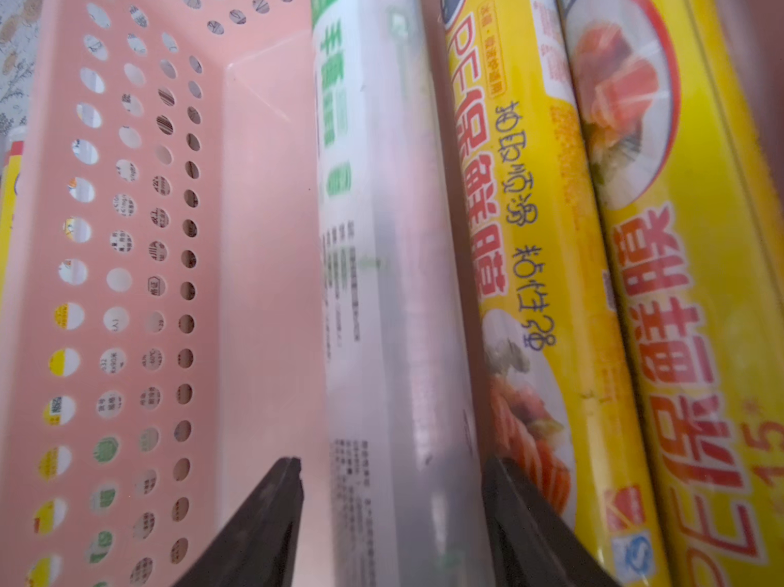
Input: my fingertips and the pink basket located at 180,151, less than 3 inches apart?
(A) No (B) Yes
Output: A
